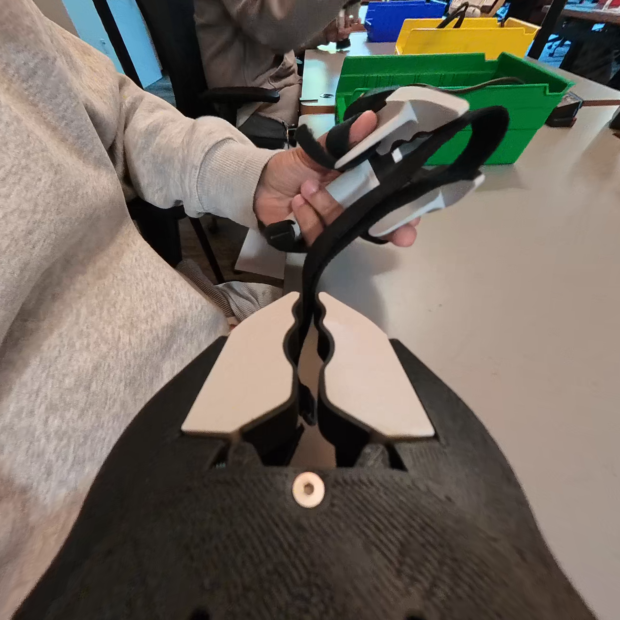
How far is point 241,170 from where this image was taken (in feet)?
0.793

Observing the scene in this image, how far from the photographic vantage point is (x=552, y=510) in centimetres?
15.3

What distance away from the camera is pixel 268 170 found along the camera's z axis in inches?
9.02

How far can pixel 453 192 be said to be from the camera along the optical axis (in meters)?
0.158

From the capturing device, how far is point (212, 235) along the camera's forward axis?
4.748 ft

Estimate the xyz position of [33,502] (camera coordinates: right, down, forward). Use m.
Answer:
(-0.152, 0.106, 0.143)

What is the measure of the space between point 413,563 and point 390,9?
160.9 cm

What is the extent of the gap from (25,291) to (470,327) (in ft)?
1.042

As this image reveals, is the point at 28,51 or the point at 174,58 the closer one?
the point at 28,51

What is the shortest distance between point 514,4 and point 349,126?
4.606 meters

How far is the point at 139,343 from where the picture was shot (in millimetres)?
198

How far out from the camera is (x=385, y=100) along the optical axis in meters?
0.160

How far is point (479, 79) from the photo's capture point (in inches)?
18.80

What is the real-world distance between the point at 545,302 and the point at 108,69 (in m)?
0.480

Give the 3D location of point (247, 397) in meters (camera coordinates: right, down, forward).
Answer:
(-0.018, 0.025, 0.073)

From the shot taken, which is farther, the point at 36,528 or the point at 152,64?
the point at 152,64

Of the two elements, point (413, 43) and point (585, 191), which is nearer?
point (585, 191)

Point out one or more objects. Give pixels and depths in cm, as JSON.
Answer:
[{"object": "pale table", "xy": [503, 318], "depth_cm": 23.6}, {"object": "black strap", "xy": [310, 285], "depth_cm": 13.3}]
